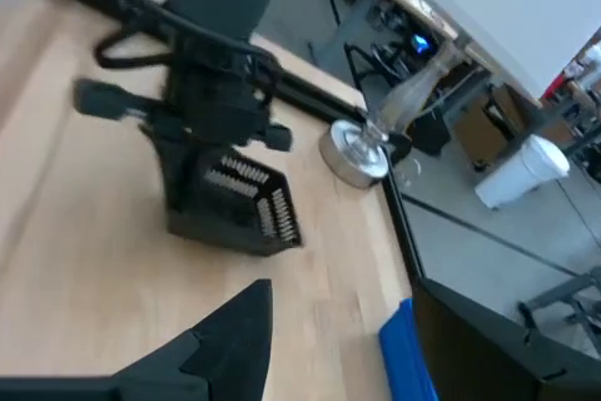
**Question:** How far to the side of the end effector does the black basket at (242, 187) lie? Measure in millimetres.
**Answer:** Maybe 84 millimetres left.

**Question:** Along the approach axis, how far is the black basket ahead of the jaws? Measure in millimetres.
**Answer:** 376 millimetres in the pointing direction.

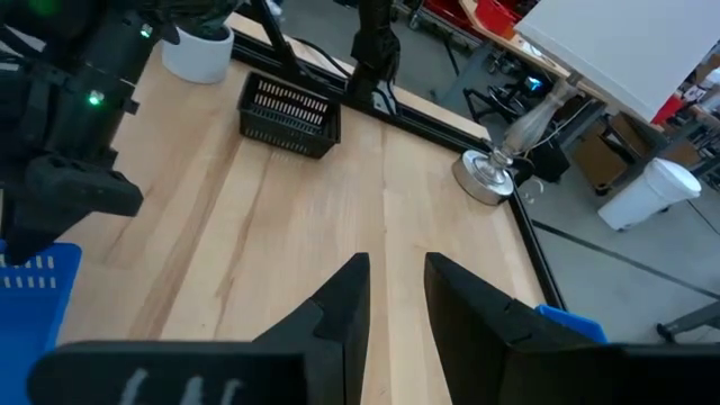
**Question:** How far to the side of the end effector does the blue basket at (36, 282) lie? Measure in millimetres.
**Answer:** Maybe 276 millimetres left.

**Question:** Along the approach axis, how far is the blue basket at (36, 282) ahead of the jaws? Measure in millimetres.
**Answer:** 157 millimetres in the pointing direction.

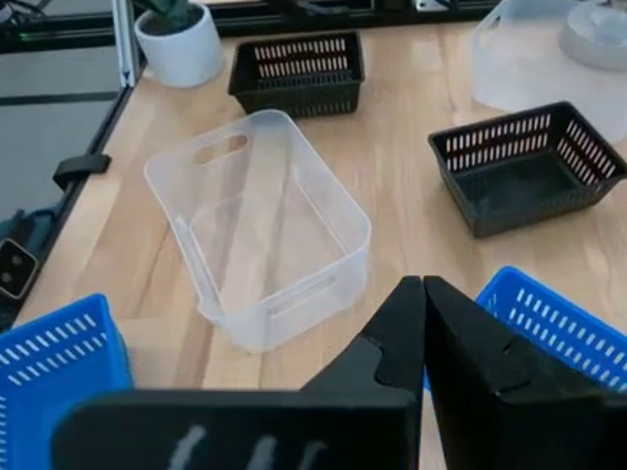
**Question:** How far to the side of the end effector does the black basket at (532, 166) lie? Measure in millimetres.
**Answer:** Maybe 153 millimetres right.

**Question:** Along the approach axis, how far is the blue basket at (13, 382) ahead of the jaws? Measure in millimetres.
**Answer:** 194 millimetres in the pointing direction.

